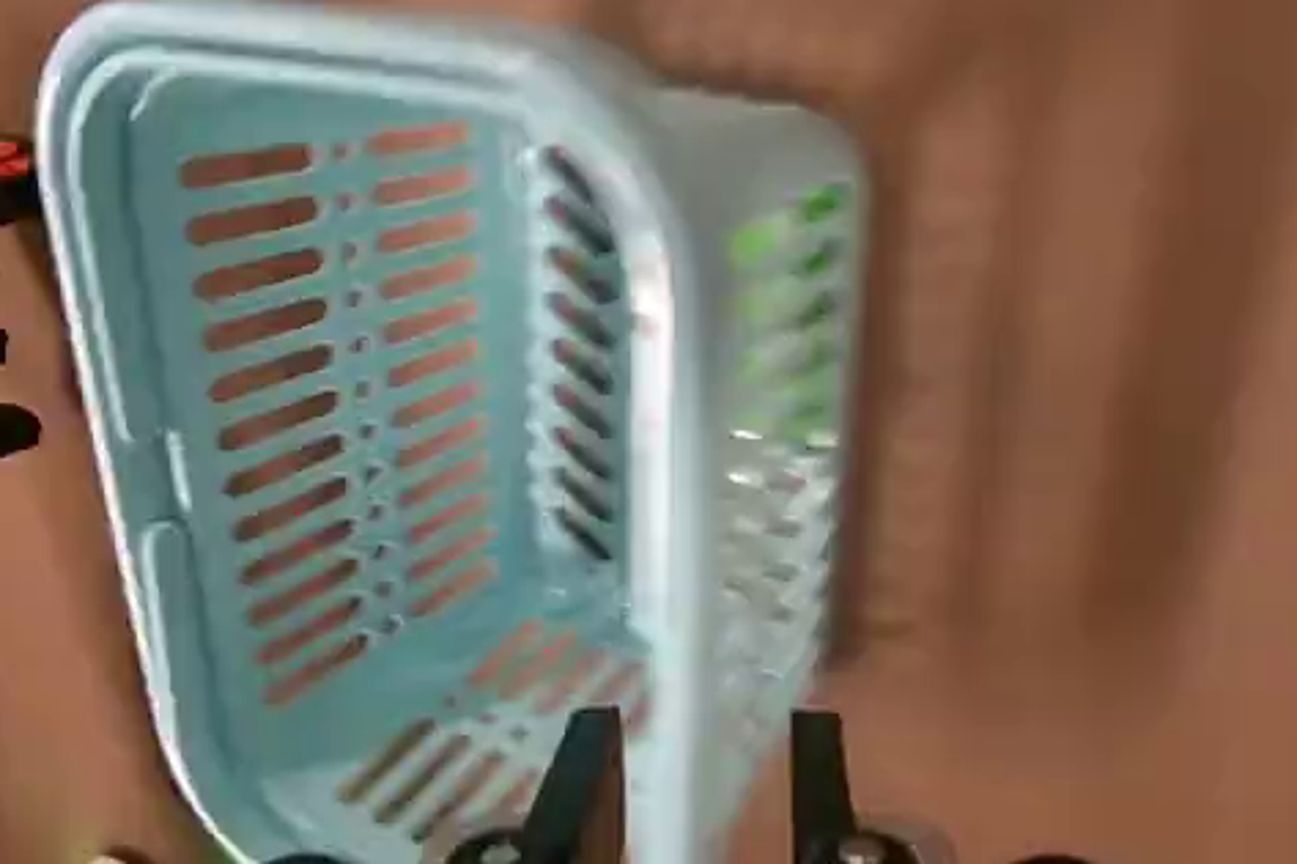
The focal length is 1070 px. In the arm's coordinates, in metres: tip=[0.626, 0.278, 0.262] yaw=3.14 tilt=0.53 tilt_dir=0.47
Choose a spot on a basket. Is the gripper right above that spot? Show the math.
Basket: at (462, 322)
Spot straight below the gripper: (1081, 318)
Offset right in the picture ≈ -0.254 m
Offset up in the picture ≈ -0.023 m
Picture right, in the arm's axes = (cos(yaw), sin(yaw)) = (cos(3.14), sin(3.14)) = (-1.000, 0.002)
Picture up, in the arm's axes = (-sin(yaw), cos(yaw)) = (-0.002, -1.000)
Move = offset right × picture right + offset up × picture up = -0.254 × (-1.000, 0.002) + (-0.023) × (-0.002, -1.000) = (0.254, 0.022) m
New position = tip + move = (0.626, 0.278) + (0.254, 0.022) = (0.880, 0.300) m
Length of the move = √(0.254² + 0.022²) = 0.255 m
Lined up (within 0.02 m)? 0.255 ≥ 0.02, so no
